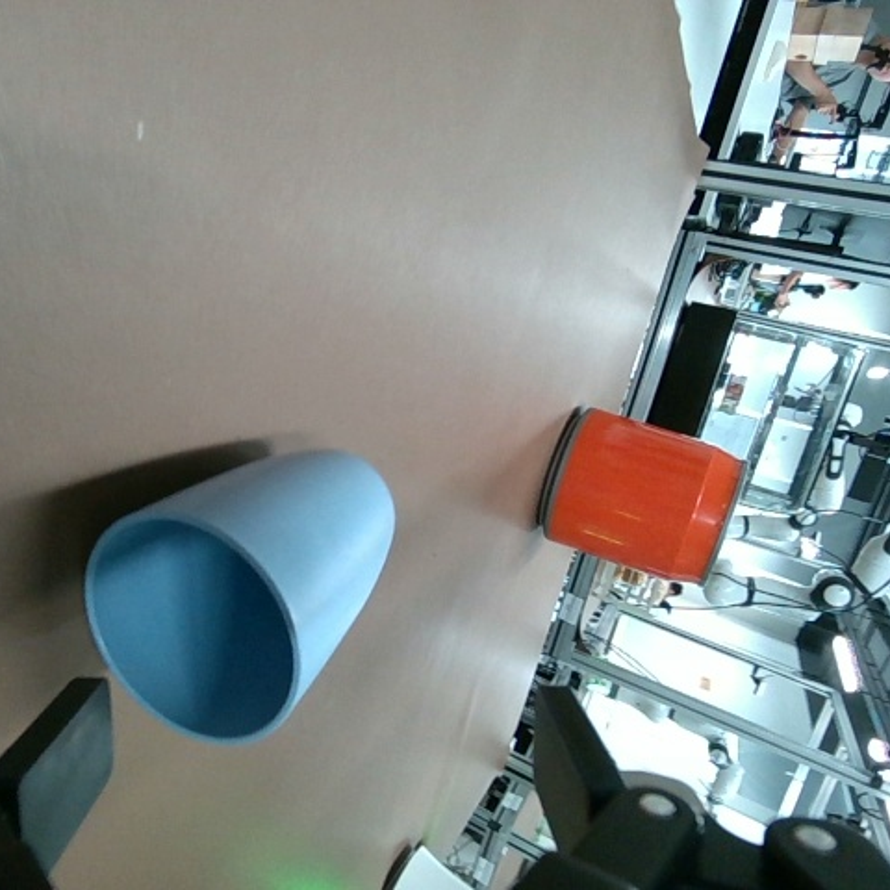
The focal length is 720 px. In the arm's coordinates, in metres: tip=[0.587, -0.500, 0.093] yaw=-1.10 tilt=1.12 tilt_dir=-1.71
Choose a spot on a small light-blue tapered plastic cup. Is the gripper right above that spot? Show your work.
Small light-blue tapered plastic cup: at (225, 592)
Spot straight below the gripper: (32, 571)
Offset right in the image ≈ 0.056 m
Offset up in the image ≈ -0.052 m
Image right, in the arm's axes = (cos(yaw), sin(yaw)) = (cos(-1.10), sin(-1.10)) = (0.454, -0.891)
Image up, in the arm's axes = (-sin(yaw), cos(yaw)) = (0.891, 0.454)
Move = offset right * image right + offset up * image up = 0.056 * (0.454, -0.891) + (-0.052) * (0.891, 0.454) = (-0.021, -0.074) m
Goal = tip + move = (0.587, -0.500) + (-0.021, -0.074) = (0.566, -0.574) m
Length of the move = sqrt((-0.021)^2 + (-0.074)^2) = 0.077 m
Lined up (within 0.02 m)? 0.077 >= 0.02, so no
